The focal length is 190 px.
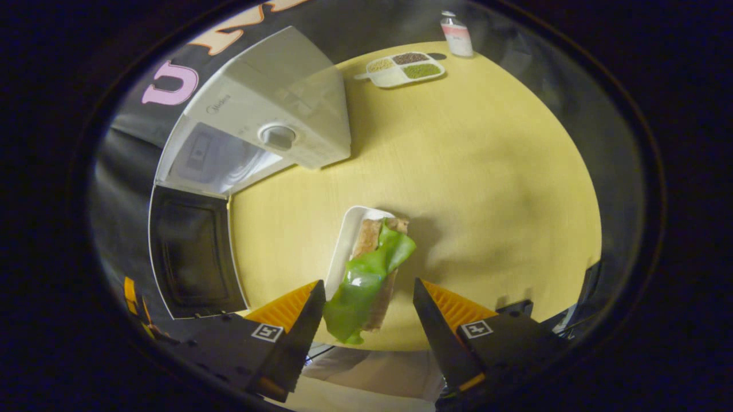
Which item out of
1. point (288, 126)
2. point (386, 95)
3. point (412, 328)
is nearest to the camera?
point (288, 126)

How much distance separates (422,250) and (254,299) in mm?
416

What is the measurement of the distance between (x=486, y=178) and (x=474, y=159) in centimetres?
3.5

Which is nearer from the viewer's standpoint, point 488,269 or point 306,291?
point 306,291

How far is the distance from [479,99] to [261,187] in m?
0.49

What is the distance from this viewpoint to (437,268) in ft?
0.71

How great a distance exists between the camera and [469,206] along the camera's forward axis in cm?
21.3

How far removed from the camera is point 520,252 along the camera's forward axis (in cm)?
17.3

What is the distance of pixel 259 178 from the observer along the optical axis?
0.35m

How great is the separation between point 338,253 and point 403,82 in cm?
36.0

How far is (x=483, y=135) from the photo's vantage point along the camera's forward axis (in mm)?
210

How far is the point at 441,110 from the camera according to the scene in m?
0.24

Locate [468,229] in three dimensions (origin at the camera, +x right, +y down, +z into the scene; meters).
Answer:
(0.132, 0.027, 0.210)

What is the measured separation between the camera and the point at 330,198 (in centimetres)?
29.3

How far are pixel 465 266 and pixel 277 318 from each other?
0.22 meters

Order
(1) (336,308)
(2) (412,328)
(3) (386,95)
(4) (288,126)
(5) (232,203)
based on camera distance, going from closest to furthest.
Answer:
(1) (336,308) < (4) (288,126) < (2) (412,328) < (3) (386,95) < (5) (232,203)

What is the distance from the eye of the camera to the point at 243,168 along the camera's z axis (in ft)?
1.12

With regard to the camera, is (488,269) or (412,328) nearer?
(488,269)

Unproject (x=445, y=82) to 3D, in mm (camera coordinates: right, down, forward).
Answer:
(148, -276, 237)

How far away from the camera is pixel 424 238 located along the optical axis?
23.1cm

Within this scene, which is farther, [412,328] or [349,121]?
[349,121]

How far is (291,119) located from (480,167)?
0.25m

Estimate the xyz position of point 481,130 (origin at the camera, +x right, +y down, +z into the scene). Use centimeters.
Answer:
(17.5, -13.9, 21.1)
